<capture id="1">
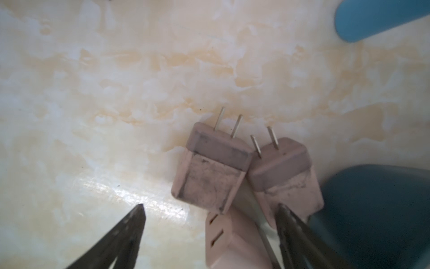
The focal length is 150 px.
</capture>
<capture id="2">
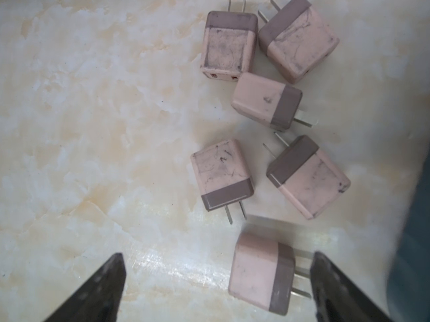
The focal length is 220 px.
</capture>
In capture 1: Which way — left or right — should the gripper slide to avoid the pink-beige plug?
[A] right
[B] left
[B] left
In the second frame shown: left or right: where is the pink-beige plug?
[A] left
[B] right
[B] right
